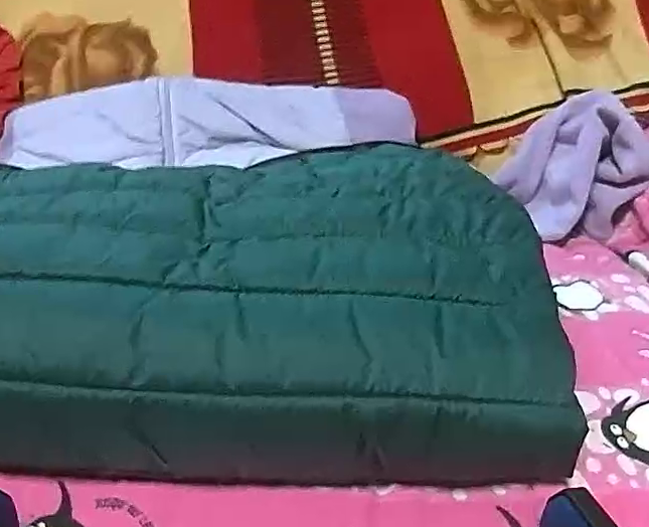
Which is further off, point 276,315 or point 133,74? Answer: Point 133,74.
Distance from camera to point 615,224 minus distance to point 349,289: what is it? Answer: 10.1 inches.
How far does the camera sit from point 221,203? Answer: 12.1 inches.
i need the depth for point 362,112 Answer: 22.9 inches.
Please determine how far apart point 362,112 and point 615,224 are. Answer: 10.0 inches.
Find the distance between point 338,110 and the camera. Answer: 23.0 inches.
